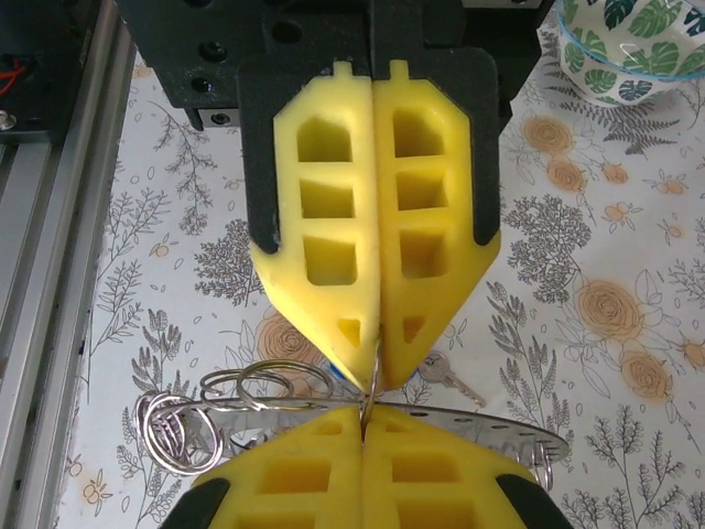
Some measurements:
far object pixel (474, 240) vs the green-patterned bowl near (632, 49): the green-patterned bowl near (632, 49)
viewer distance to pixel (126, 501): 7.9 in
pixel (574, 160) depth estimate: 12.7 in
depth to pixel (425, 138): 3.5 in
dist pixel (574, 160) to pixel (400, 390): 8.8 in
